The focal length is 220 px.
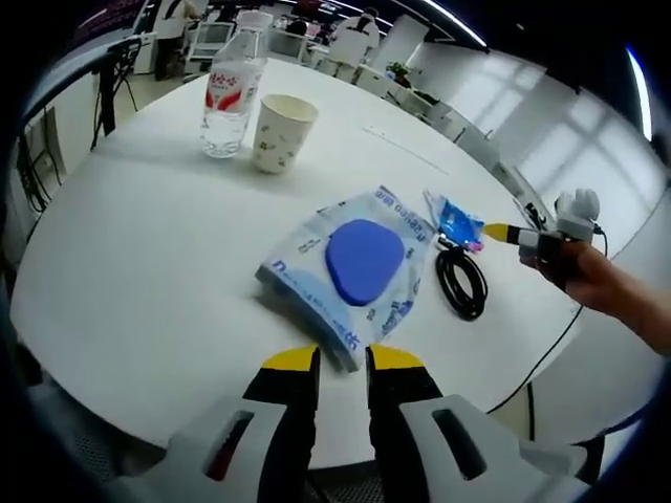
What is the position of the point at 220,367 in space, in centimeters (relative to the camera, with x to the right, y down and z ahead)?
(-8.4, 8.0, 12.1)

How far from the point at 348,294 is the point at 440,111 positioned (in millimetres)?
3372

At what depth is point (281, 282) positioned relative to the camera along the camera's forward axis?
14.5 cm

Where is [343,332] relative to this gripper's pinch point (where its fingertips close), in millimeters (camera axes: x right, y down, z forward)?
(3, 11, 34)

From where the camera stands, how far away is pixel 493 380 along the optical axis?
216mm

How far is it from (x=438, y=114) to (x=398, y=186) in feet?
10.138

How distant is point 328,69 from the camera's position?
202.0 cm

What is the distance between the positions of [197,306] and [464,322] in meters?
0.298

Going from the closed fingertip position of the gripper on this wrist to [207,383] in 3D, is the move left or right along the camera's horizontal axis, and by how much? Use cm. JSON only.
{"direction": "left", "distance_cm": 8.9}

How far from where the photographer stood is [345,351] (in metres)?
0.146

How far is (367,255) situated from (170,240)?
7.48 inches

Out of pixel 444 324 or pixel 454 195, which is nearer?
pixel 444 324

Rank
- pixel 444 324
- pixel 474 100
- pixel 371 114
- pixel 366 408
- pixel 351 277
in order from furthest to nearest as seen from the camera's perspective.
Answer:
1. pixel 474 100
2. pixel 371 114
3. pixel 444 324
4. pixel 351 277
5. pixel 366 408

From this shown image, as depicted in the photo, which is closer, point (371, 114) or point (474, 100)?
point (371, 114)

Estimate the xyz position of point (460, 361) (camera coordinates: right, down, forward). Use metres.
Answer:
(0.140, 0.131, 0.212)

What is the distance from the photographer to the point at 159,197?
0.162 meters

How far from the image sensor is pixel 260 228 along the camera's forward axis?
0.198 m

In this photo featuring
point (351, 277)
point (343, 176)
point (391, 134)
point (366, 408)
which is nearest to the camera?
point (366, 408)

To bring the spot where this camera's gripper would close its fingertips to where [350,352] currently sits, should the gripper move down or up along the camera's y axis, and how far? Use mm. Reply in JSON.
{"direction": "down", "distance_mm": 23}

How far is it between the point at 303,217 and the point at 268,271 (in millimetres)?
99

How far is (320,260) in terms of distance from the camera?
0.653ft

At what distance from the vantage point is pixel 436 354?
204mm

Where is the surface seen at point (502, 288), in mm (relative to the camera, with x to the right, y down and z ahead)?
(322, 77, 358)

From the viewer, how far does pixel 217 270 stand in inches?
6.21

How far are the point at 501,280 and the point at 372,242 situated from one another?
33.4cm

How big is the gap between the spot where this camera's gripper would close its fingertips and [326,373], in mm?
52

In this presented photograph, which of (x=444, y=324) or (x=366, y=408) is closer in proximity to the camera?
(x=366, y=408)
